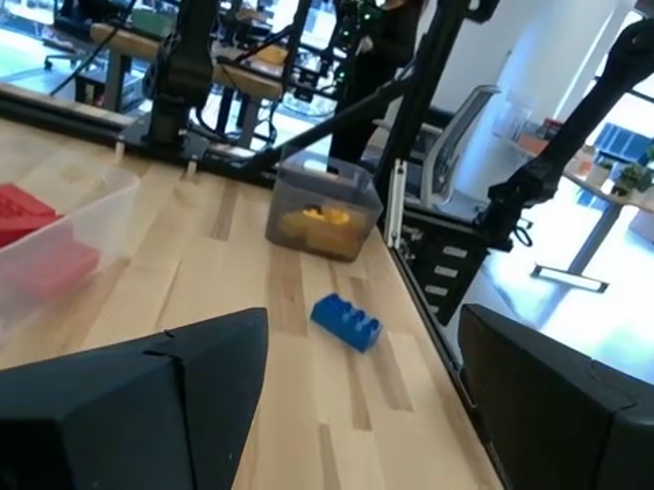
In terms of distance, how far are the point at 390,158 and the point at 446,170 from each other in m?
1.923

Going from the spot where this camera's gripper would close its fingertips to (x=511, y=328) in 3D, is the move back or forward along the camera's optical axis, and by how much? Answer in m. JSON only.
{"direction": "back", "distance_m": 0.021}

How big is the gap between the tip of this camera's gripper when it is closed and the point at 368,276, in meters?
0.462

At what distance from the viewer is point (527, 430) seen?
0.250 feet

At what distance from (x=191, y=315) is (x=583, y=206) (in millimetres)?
4191

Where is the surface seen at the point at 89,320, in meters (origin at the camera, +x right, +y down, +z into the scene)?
(-0.187, 0.059, 0.342)

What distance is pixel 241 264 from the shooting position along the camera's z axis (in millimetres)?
494

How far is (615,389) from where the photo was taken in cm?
6.4

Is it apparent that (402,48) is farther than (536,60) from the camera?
No

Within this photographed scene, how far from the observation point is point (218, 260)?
19.05 inches

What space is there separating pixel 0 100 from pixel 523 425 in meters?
0.835

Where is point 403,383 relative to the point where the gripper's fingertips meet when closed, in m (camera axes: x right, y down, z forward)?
(0.061, 0.106, 0.292)

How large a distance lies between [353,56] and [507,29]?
298.1 centimetres

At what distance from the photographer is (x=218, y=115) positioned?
3076mm

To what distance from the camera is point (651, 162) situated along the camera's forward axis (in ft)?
10.108

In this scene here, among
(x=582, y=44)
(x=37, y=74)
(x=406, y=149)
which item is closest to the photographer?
(x=406, y=149)

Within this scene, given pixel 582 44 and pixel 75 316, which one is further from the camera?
pixel 582 44

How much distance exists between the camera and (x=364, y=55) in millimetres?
2032

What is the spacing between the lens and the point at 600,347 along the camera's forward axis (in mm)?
2764

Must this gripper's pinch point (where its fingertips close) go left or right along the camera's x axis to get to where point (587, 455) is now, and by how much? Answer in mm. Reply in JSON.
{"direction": "right", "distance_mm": 28}

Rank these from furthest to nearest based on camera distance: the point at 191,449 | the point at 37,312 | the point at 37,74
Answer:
1. the point at 37,74
2. the point at 37,312
3. the point at 191,449

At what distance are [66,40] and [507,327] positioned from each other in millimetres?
4348

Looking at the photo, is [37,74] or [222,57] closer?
[222,57]

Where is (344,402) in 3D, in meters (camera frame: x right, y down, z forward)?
(0.014, 0.127, 0.355)

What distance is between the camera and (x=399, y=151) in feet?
2.393

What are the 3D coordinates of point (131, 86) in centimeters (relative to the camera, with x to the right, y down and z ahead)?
(-90.1, -73.1, 201.9)

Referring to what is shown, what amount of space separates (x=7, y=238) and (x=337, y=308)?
289mm
